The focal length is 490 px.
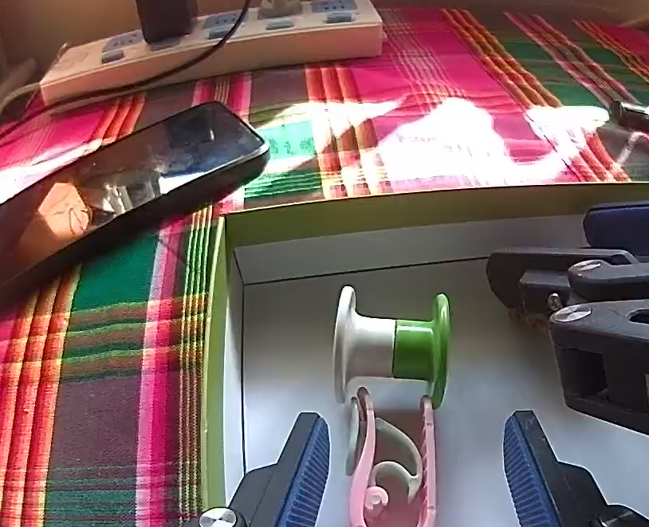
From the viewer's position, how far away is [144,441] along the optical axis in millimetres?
146

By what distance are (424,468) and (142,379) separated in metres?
0.102

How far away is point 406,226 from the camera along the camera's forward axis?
168mm

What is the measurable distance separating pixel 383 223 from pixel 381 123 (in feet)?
0.361

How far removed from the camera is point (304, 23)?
0.317 meters

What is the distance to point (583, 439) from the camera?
13.0cm

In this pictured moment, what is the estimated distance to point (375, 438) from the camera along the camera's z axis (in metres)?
0.125

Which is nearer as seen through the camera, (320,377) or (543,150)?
(320,377)

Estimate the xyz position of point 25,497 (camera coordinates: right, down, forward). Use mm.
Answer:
(-107, 75, 133)

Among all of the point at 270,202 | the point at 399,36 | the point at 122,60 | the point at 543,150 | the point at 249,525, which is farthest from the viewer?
the point at 399,36

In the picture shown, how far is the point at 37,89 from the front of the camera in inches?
13.51

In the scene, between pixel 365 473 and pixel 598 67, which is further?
pixel 598 67

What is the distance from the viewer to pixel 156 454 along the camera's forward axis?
14.3cm

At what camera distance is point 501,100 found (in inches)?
11.01

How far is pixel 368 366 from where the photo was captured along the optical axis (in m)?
0.133

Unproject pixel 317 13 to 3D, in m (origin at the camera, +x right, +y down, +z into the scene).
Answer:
(-0.012, -0.185, 0.333)

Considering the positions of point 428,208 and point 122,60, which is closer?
point 428,208

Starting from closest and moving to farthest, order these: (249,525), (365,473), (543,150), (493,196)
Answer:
(249,525)
(365,473)
(493,196)
(543,150)

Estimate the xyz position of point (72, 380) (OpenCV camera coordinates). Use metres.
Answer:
(-0.096, 0.041, 0.163)

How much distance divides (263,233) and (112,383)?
76mm

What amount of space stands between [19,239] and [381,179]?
0.177 metres

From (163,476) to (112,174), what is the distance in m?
0.155

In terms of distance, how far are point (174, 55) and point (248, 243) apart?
0.703 feet
